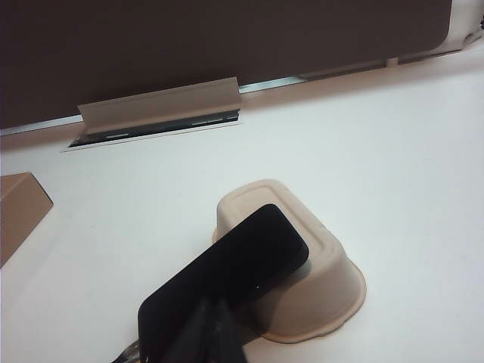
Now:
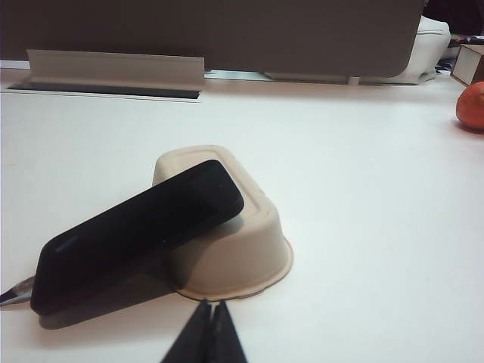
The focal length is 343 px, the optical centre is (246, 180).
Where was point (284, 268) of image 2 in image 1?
[359, 297]
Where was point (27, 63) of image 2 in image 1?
[80, 116]
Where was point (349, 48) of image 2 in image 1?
[381, 30]
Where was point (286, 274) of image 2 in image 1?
[363, 302]
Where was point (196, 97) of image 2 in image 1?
[236, 118]
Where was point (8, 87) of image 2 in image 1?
[70, 145]
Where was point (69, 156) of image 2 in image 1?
[137, 207]
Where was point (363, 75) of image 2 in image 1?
[400, 55]
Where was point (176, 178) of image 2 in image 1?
[240, 229]
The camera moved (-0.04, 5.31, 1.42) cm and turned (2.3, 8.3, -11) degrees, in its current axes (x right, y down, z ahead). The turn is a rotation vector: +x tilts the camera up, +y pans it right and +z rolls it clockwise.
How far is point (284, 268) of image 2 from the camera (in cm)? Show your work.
In image 1: (359, 297)
Lens distortion: small
With the camera's turn undone = (359, 297) rotated by (-2.3, -8.3, 11) degrees = (283, 323)
Parallax in y = 323 - 268 = 55 px
Pixels from centre = 323 - 180 = 143 px
Depth = (focal length * move down - pixels from centre * move ahead) / parallax = (343 * 5.31 - 143 * 1.42) / 55 = (1821.33 - 203.06) / 55 = 1618.27 / 55 = 29.4 cm
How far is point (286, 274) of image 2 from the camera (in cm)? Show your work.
In image 1: (363, 302)
Lens distortion: small
With the camera's turn undone = (363, 302) rotated by (-2.3, -8.3, 11) degrees = (286, 329)
Parallax in y = 329 - 274 = 55 px
Pixels from centre = 329 - 180 = 149 px
Depth = (focal length * move down - pixels from centre * move ahead) / parallax = (343 * 5.31 - 149 * 1.42) / 55 = (1821.33 - 211.58) / 55 = 1609.75 / 55 = 29.3 cm
